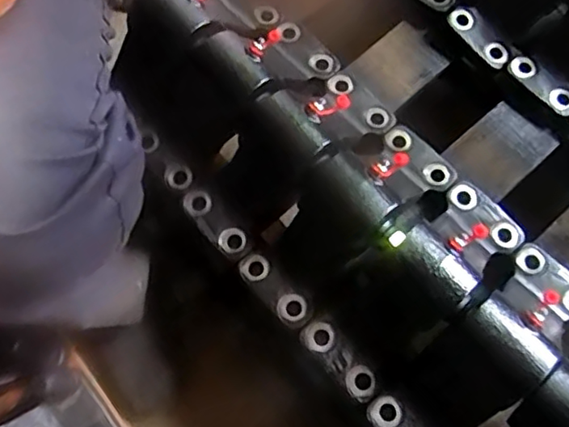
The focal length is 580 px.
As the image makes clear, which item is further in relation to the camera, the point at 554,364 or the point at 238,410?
the point at 238,410

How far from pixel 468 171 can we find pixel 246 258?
0.235m

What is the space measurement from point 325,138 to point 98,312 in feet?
0.781

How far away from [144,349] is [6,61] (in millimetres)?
423

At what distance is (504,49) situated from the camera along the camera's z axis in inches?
23.82

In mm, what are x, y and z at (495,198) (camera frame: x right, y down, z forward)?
(201, -14, 551)

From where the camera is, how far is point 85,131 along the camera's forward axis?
0.279 metres

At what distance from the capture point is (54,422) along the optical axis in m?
0.481

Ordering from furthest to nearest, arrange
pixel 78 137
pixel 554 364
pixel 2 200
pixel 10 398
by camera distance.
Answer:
pixel 10 398 > pixel 554 364 > pixel 78 137 > pixel 2 200

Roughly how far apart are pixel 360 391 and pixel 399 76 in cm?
33.3

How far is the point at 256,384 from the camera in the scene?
618mm

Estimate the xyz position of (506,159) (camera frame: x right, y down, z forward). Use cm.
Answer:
(22.3, -5.4, 58.2)

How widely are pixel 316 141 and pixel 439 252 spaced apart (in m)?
0.144

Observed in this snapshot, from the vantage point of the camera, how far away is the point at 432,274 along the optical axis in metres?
0.461

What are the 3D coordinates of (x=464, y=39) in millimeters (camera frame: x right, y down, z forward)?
(194, -188, 625)

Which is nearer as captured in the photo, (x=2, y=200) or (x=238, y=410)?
(x=2, y=200)

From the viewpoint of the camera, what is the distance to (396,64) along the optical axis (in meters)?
0.628

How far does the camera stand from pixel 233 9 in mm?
617

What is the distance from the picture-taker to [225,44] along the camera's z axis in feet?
1.759

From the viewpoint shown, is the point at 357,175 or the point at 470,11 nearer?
the point at 357,175

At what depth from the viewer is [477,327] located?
455 millimetres

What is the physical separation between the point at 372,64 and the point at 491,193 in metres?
0.192

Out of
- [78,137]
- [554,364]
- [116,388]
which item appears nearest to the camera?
[78,137]
